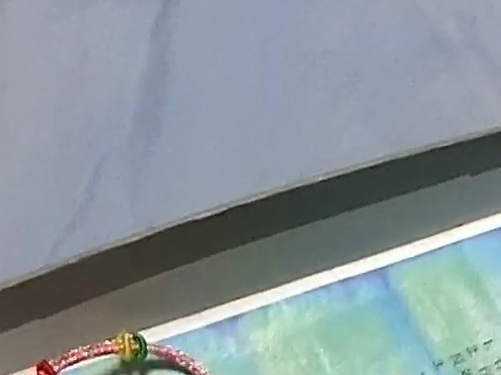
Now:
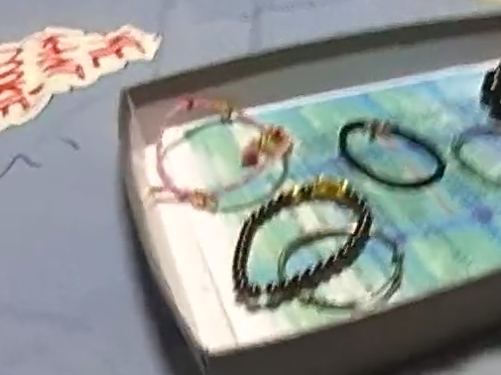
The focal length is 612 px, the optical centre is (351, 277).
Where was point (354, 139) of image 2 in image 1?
out of view
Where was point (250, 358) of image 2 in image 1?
out of view
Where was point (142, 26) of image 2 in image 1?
out of view
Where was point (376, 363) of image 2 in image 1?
out of view
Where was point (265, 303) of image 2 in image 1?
out of view
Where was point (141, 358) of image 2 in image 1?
out of view
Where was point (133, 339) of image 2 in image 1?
out of view
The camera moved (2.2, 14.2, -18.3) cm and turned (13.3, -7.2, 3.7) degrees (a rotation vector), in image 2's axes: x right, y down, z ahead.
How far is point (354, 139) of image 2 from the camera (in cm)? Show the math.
Match in image 1: out of view, so can't triangulate
Estimated depth ≈ 30.3 cm
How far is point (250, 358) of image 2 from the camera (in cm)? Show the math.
Match in image 1: out of view, so can't triangulate
Estimated depth ≈ 16.7 cm
